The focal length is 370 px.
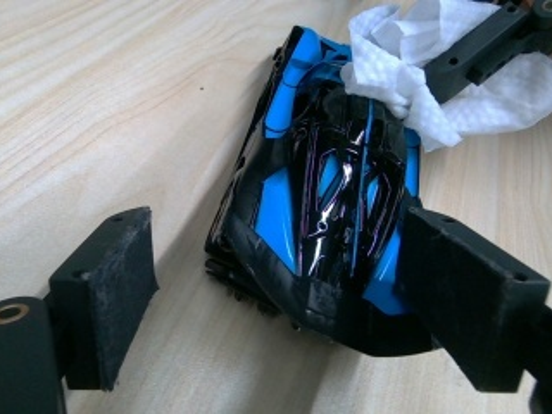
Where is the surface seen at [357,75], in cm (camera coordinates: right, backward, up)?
(2.2, -10.5, 3.6)

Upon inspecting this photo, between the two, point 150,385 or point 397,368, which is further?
point 397,368

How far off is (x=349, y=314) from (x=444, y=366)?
0.216 feet

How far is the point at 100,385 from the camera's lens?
63mm

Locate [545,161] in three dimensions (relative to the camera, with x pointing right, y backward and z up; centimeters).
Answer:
(15.6, -23.1, 2.7)

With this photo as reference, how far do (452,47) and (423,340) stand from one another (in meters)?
0.105

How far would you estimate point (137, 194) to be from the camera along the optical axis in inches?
4.64

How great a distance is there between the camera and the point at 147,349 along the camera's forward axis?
3.77 inches

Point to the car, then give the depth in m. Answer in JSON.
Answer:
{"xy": [326, 199], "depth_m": 0.093}

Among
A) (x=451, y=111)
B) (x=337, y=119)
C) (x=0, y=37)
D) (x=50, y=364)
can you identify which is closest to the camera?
(x=50, y=364)

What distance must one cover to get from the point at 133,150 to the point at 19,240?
4.6cm

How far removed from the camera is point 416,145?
0.429 ft

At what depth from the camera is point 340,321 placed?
84 millimetres

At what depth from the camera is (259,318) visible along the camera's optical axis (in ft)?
0.369

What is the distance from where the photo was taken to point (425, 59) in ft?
0.455

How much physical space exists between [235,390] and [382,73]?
3.85 inches

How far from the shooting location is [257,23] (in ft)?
0.647

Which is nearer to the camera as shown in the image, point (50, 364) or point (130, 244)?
point (50, 364)
